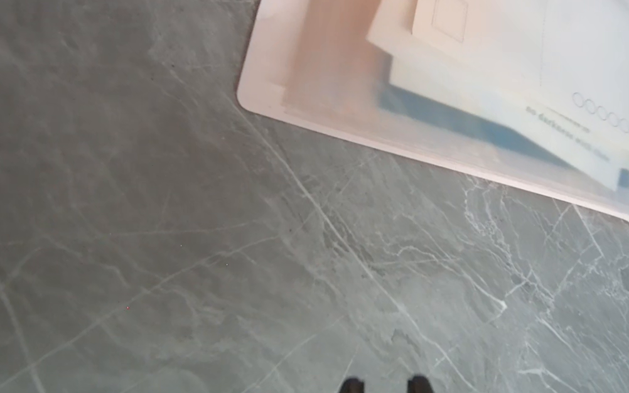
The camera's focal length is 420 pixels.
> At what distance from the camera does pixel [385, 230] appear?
17.6 centimetres
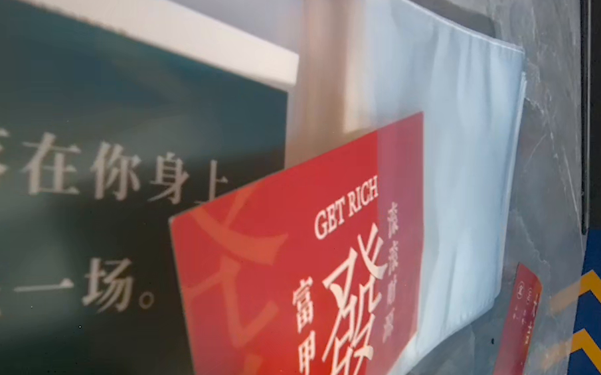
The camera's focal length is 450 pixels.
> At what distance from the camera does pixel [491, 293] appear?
30.2 centimetres
